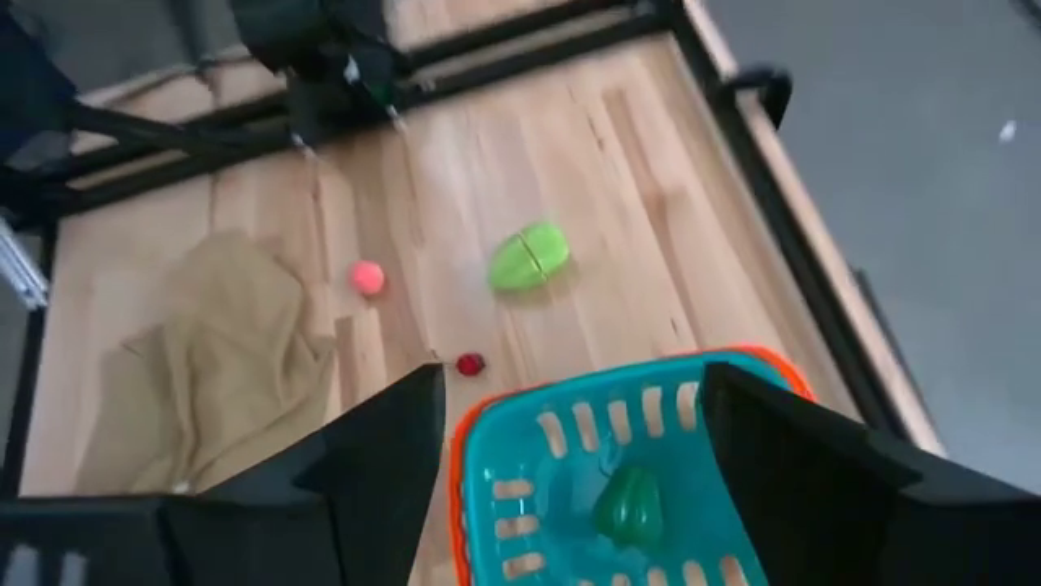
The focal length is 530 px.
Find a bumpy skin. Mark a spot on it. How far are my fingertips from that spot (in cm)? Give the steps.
Where the fingertips would meet: at (581, 384), depth ≈ 10.9 cm
Bumpy skin: at (532, 253), depth ≈ 44.9 cm
Ahead = object depth - fingertip depth = 44.9 - 10.9 = 34.0 cm
Right of the fingertips ≈ -0.8 cm
Down from the fingertips ≈ -5.4 cm
Straight-line distance = √(ahead² + right² + down²) = √(34.0² + (-0.8)² + (-5.4)²) = 34.4 cm
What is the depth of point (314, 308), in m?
0.506
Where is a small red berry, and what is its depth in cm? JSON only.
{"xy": [472, 360], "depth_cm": 45.4}
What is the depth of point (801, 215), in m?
0.454
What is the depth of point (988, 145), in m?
1.354
